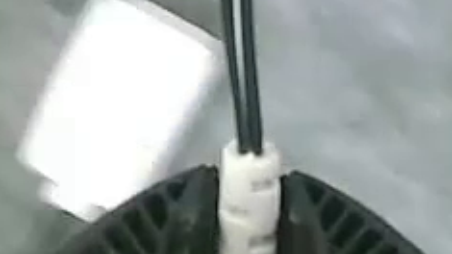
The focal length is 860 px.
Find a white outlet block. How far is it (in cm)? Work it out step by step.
Position in the image: (120, 101)
Edge pixels: (64, 209), (169, 12)
Size in pixels = sqrt((169 - 64)**2 + (209 - 12)**2) = 223 px
Real size ~ 6.0 cm
Depth = focal length * real size / size in pixels = 860 * 6.0 / 223 = 23.1 cm
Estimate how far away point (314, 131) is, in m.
0.232
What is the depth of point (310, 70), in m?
0.231
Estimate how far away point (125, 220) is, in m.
0.116
